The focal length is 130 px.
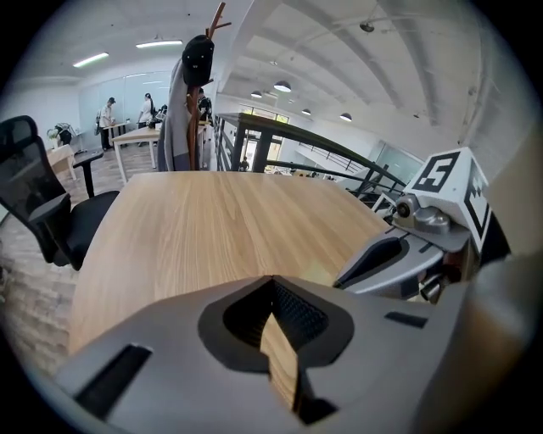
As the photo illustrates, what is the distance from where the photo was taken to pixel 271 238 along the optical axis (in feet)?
1.03

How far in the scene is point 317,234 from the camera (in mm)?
372

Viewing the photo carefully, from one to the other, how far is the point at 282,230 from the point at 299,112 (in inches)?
297.90

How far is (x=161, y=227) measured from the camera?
248 millimetres

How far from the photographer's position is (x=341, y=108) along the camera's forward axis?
4354mm

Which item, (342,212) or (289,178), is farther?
(289,178)

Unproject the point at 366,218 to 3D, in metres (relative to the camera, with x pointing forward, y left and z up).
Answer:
(0.559, -0.477, -0.018)

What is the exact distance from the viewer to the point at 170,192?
1.144 feet

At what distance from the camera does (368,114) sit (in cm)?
372.7

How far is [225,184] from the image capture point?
1.513ft

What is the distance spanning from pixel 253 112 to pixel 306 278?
716.6cm

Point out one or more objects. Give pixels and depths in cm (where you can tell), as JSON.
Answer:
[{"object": "cup", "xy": [320, 272], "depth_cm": 26.9}, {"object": "coat stand", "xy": [194, 91]}, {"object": "dark railing", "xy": [321, 161], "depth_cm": 559.4}]

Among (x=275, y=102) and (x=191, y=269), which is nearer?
(x=191, y=269)

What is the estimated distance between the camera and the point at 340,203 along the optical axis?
606 millimetres

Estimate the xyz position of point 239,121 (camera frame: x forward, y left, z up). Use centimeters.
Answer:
(53.2, 15.5, 45.5)

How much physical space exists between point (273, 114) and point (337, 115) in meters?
3.06

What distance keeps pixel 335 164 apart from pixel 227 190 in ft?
20.77

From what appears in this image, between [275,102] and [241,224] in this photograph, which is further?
[275,102]
